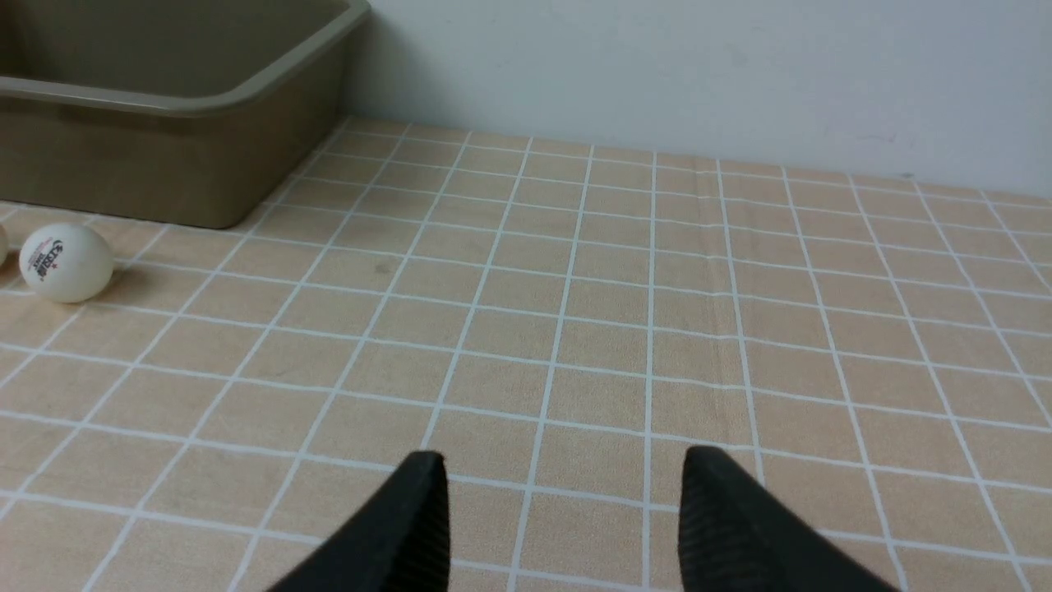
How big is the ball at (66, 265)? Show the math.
Actual span ≈ 3.9 cm
Endpoints: (66, 224), (66, 302)
Span in the image = 302 - 224 = 78 px
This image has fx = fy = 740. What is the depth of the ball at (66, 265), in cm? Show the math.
Distance from the camera = focal length · actual span / span in the image = 740 · 3.9 / 78 = 37.0 cm
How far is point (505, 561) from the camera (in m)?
0.28
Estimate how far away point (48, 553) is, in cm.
26.9
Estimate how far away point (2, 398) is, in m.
0.33
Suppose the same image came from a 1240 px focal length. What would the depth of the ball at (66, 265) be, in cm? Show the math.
Distance from the camera = focal length · actual span / span in the image = 1240 · 3.9 / 78 = 62.0 cm
